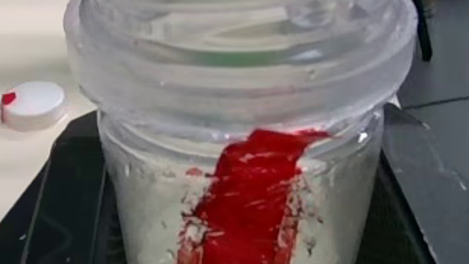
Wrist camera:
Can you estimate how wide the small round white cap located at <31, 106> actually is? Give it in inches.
Approx. 1.5in.
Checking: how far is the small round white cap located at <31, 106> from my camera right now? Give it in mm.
Approx. 344mm.
